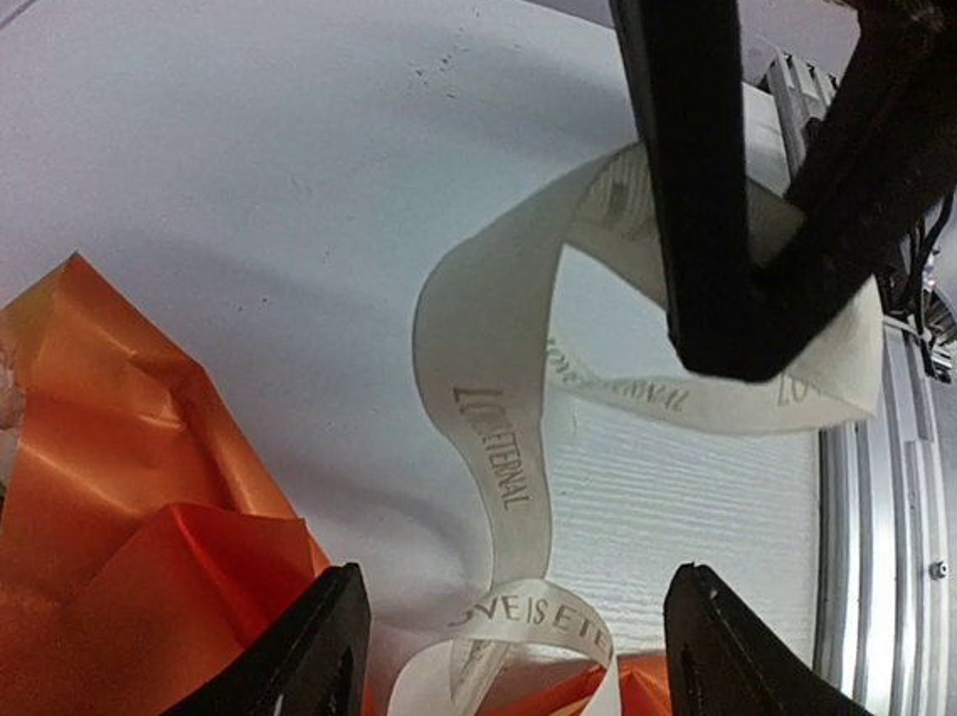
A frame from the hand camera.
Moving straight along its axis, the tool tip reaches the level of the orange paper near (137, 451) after 2 in.
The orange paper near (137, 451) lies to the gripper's left.
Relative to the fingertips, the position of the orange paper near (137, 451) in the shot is higher.
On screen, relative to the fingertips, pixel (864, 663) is lower.
